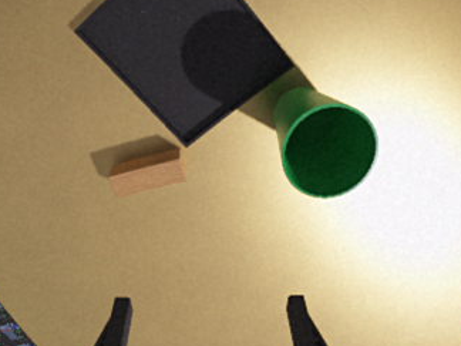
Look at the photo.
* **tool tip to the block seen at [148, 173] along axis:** 25cm
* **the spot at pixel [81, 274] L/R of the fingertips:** left
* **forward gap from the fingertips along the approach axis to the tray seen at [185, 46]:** 28cm
